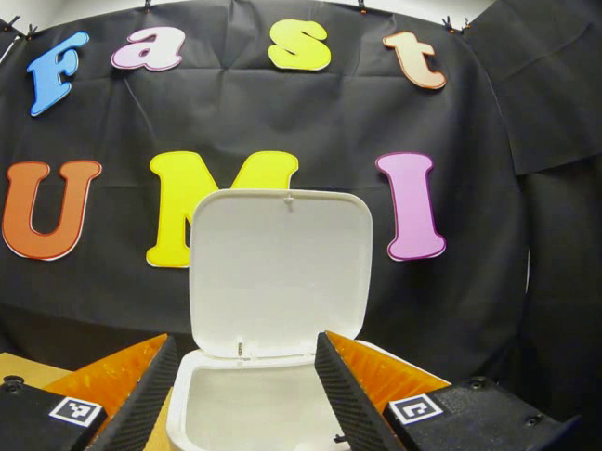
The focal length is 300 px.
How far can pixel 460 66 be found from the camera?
721mm

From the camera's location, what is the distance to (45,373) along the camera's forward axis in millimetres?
419

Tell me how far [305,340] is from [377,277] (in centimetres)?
42.8

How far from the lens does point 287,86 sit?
70.9 centimetres

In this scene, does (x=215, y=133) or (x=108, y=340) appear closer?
(x=108, y=340)

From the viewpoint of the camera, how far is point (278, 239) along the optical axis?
279 mm

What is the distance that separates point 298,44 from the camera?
2.372 ft

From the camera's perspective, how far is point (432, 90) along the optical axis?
72.7 cm

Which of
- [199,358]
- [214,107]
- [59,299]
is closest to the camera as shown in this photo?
[199,358]

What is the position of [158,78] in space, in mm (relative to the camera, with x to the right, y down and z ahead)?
(-362, -444, 625)

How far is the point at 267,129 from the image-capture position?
0.684m

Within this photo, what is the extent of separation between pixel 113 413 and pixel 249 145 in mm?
671

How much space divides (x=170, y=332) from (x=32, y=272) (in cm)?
37.6

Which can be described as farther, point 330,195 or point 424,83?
point 424,83

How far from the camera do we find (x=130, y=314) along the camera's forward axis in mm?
533

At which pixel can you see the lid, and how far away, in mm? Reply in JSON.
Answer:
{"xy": [278, 272], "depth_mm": 282}

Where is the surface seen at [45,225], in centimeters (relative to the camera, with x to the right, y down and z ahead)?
(-59.6, 0.7, 50.6)

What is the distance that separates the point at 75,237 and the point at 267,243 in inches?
21.04

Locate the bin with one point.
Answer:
(255, 430)
